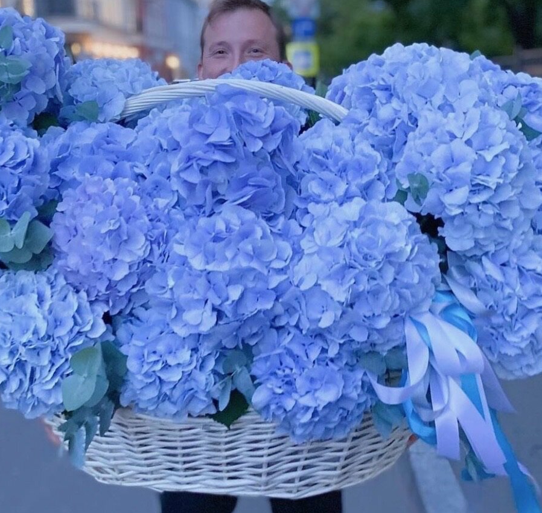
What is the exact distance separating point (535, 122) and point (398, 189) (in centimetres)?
29

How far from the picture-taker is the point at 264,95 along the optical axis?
1250 millimetres

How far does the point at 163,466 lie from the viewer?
4.11ft

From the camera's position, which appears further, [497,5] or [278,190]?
[497,5]

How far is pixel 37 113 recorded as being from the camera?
1.33m

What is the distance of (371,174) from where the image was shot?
1.20 m

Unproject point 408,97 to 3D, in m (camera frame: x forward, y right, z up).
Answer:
(1.27, 0.21, 0.24)

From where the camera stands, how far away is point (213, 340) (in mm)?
1141

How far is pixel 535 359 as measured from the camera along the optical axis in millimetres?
1231

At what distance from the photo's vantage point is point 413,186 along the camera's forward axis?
3.89 ft

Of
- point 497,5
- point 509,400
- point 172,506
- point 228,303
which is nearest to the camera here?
point 228,303

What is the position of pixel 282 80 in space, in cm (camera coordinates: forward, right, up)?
(142, 2, 30)

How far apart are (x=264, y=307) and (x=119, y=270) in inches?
7.9

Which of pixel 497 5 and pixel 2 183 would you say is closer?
pixel 2 183

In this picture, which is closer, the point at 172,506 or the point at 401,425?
the point at 401,425

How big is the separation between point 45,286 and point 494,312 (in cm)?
63

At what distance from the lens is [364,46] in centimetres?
2506

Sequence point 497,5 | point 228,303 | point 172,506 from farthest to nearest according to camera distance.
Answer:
point 497,5 > point 172,506 > point 228,303

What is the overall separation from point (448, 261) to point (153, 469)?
1.77 feet

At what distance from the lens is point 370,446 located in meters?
1.30

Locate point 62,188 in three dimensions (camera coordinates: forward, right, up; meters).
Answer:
(1.22, -0.30, 0.10)

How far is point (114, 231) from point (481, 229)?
509 mm

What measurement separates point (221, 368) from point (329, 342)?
154 millimetres
